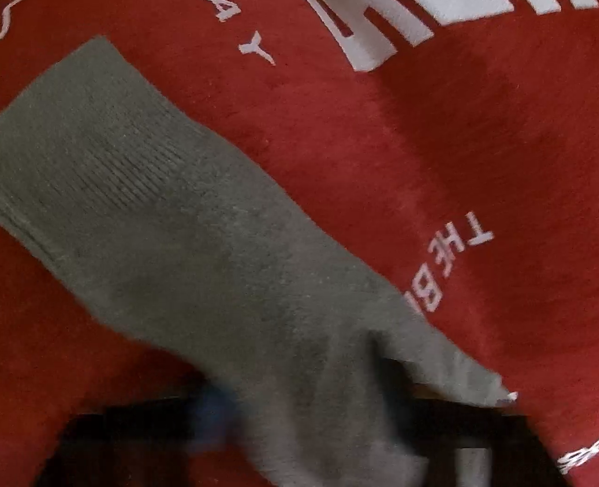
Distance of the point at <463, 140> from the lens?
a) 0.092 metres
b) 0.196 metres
b
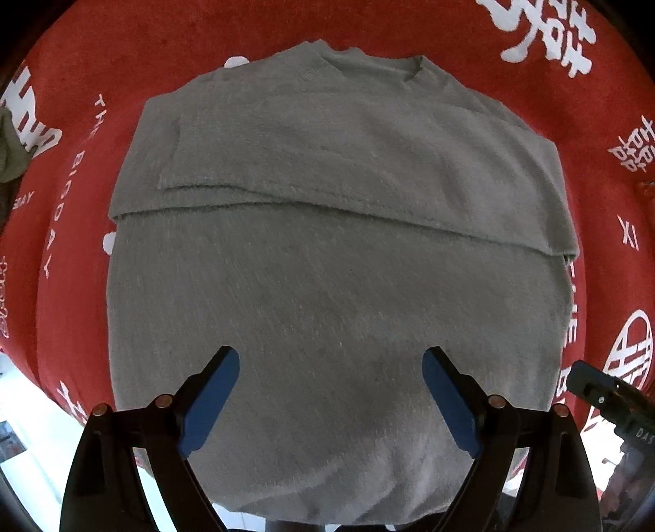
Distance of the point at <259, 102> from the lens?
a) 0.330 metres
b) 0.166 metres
b
